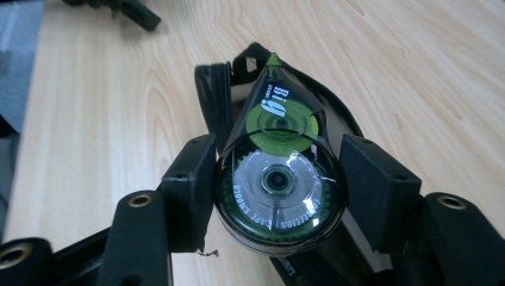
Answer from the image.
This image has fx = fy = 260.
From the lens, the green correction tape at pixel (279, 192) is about 8.3 centimetres away.
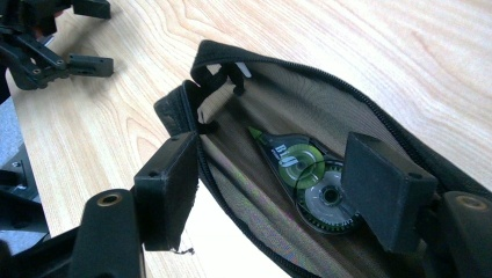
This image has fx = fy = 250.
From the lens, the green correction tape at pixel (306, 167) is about 17.6 centimetres away.
